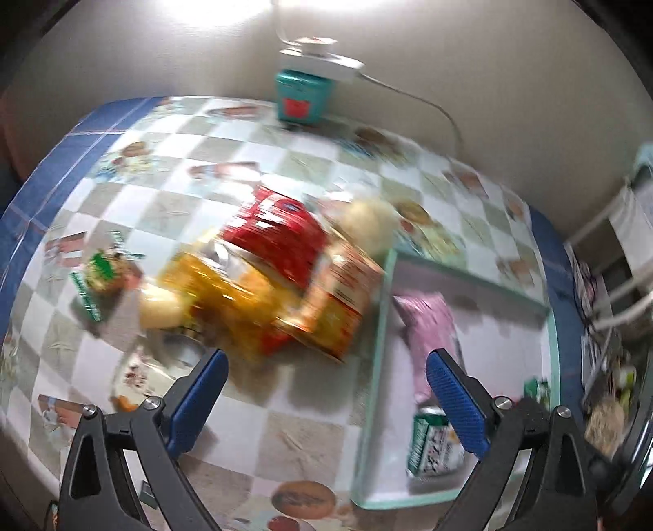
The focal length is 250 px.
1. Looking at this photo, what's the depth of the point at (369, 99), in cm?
Its depth is about 35 cm.
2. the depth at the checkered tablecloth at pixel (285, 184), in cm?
The camera is 28 cm from the checkered tablecloth at pixel (285, 184).
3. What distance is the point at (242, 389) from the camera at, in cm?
The camera is 18 cm from the point at (242, 389).
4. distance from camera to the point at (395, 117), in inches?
Somewhere near 15 in.
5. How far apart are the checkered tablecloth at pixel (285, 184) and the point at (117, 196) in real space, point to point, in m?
That's roughly 0.23 m.
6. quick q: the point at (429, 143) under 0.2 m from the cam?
Nope
